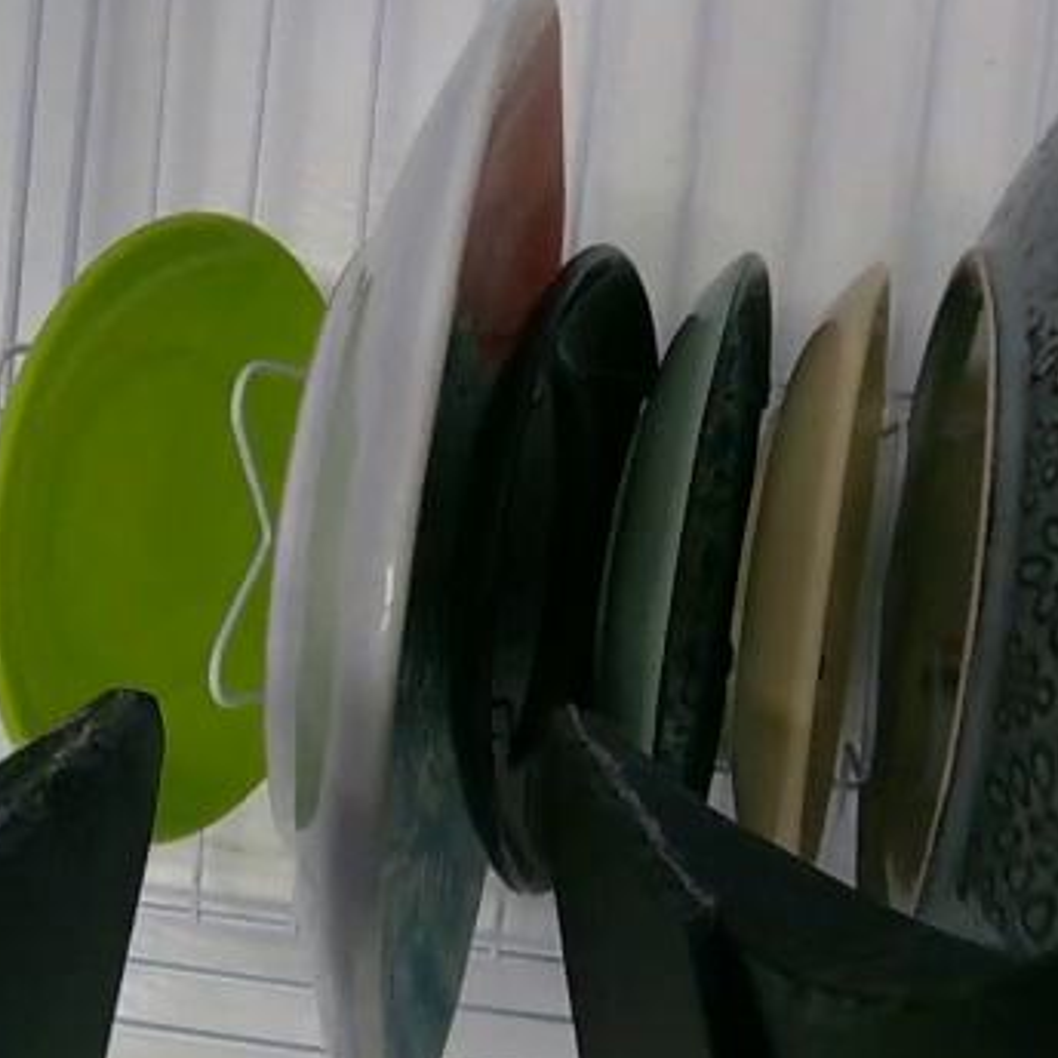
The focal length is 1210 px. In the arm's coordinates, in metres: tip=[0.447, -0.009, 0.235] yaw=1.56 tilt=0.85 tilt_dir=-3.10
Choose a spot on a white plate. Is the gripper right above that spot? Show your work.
White plate: pixel (425, 321)
Going straight down, the gripper lands at: (347, 723)
Error right in the picture ~ 0.009 m
Error up in the picture ~ 0.050 m
Picture right, in the arm's axes = (cos(yaw), sin(yaw)) = (cos(1.56), sin(1.56)) = (0.011, 1.000)
Picture up, in the arm's axes = (-sin(yaw), cos(yaw)) = (-1.000, 0.011)
Move = error right * picture right + error up * picture up = 0.009 * (0.011, 1.000) + 0.050 * (-1.000, 0.011) = (-0.050, 0.010) m
Goal = tip + move = (0.447, -0.009) + (-0.050, 0.010) = (0.397, 0.001) m
Length of the move = sqrt((-0.050)**2 + 0.010**2) = 0.051 m
Lined up (within 0.02 m)? 0.051 >= 0.02, so no
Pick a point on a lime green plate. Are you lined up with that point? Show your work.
Lime green plate: pixel (118, 502)
Going straight down, the gripper lands at: (347, 723)
Error right in the picture ~ -0.063 m
Error up in the picture ~ 0.032 m
Picture right, in the arm's axes = (cos(yaw), sin(yaw)) = (cos(1.56), sin(1.56)) = (0.011, 1.000)
Picture up, in the arm's axes = (-sin(yaw), cos(yaw)) = (-1.000, 0.011)
Move = error right * picture right + error up * picture up = -0.063 * (0.011, 1.000) + 0.032 * (-1.000, 0.011) = (-0.033, -0.063) m
Goal = tip + move = (0.447, -0.009) + (-0.033, -0.063) = (0.414, -0.072) m
Length of the move = sqrt((-0.033)**2 + (-0.063)**2) = 0.071 m
Lined up (within 0.02 m)? 0.071 >= 0.02, so no
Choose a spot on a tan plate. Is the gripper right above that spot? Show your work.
Tan plate: pixel (813, 490)
Going straight down, the gripper lands at: (347, 723)
Error right in the picture ~ 0.078 m
Error up in the picture ~ 0.034 m
Picture right, in the arm's axes = (cos(yaw), sin(yaw)) = (cos(1.56), sin(1.56)) = (0.011, 1.000)
Picture up, in the arm's axes = (-sin(yaw), cos(yaw)) = (-1.000, 0.011)
Move = error right * picture right + error up * picture up = 0.078 * (0.011, 1.000) + 0.034 * (-1.000, 0.011) = (-0.033, 0.078) m
Goal = tip + move = (0.447, -0.009) + (-0.033, 0.078) = (0.414, 0.069) m
Length of the move = sqrt((-0.033)**2 + 0.078**2) = 0.085 m
Lined up (within 0.02 m)? 0.085 >= 0.02, so no
